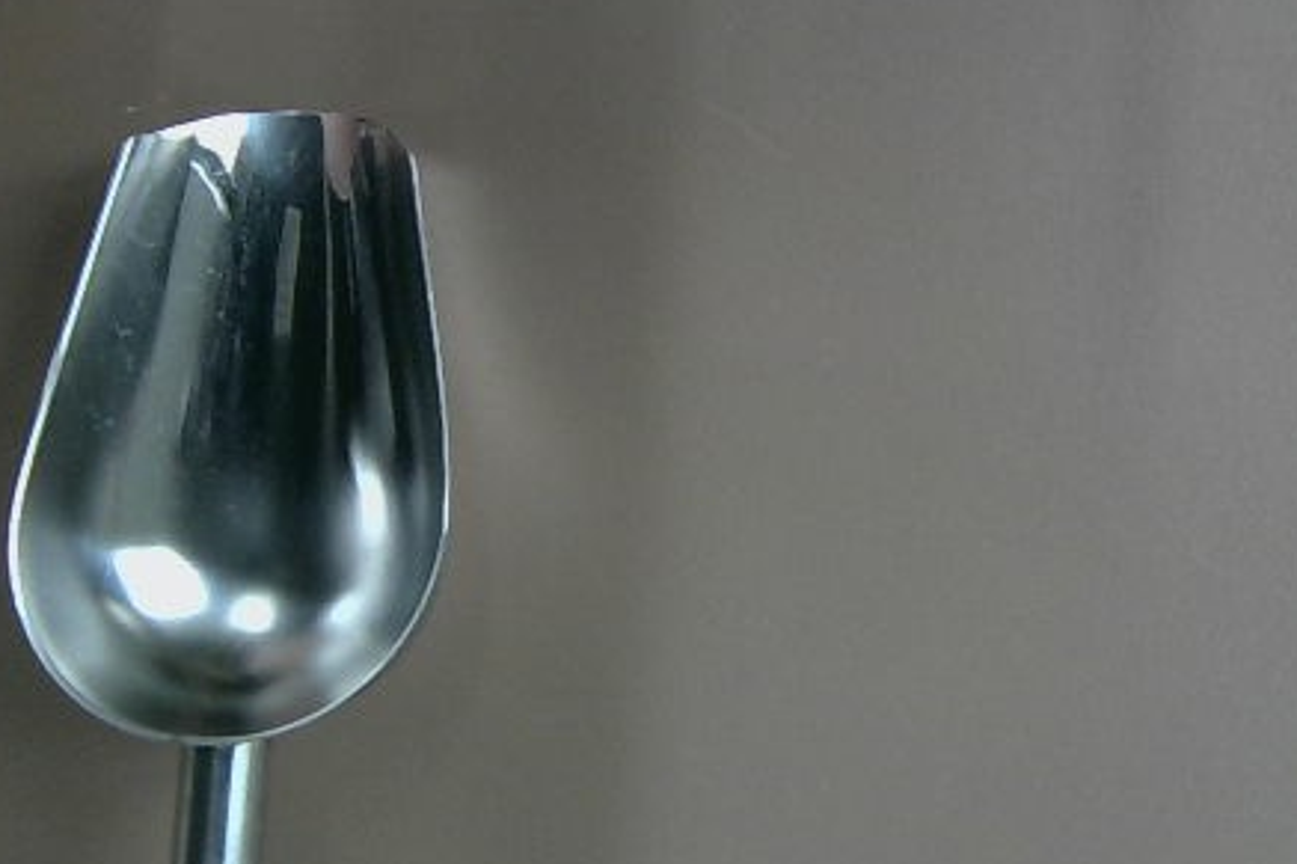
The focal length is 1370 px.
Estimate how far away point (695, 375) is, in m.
0.340
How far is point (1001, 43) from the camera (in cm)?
33.7
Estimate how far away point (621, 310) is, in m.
0.340
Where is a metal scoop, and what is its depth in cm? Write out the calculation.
Pixel: (227, 423)
Opposite edges: (9, 526), (405, 639)
Size in the image = √((405 - 9)² + (639 - 526)²) = 412 px
True size ≈ 9.0 cm
Depth = focal length · true size / size in the image = 1370 · 9.0 / 412 = 29.9 cm
